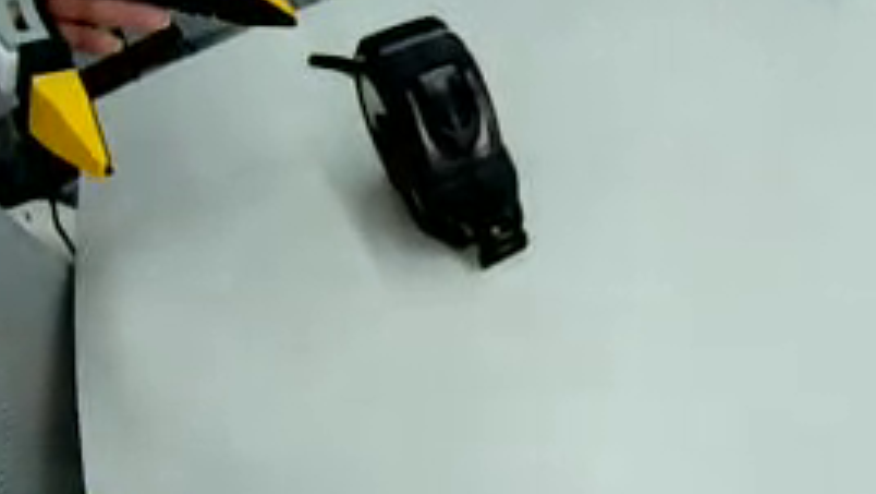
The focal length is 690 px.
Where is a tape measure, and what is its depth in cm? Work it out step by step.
Location: (436, 132)
Edges: (375, 35), (517, 251)
Size in the image = √((517 - 375)² + (251 - 35)²) = 258 px
Actual size ≈ 11.2 cm
Depth = focal length · actual size / size in the image = 690 · 11.2 / 258 = 30.0 cm
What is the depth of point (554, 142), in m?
0.358
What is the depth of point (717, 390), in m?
0.222
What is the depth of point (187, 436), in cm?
22.5
